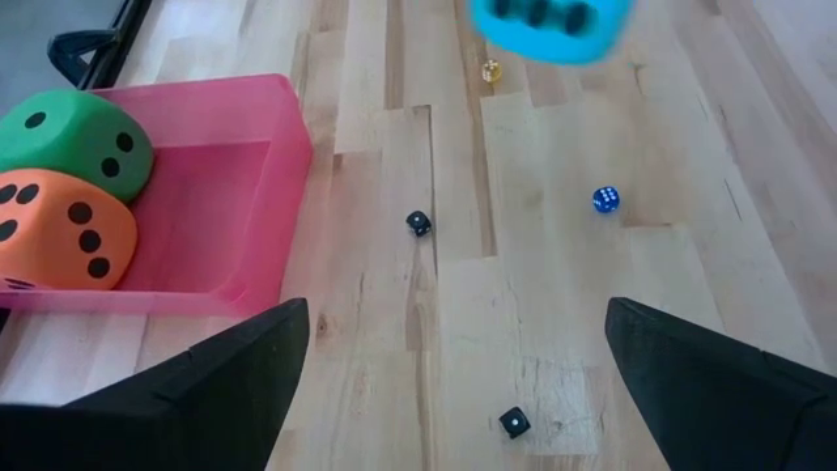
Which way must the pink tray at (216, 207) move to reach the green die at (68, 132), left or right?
Left

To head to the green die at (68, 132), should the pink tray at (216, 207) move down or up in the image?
Up

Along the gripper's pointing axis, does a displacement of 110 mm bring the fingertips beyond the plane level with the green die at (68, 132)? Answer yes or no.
No

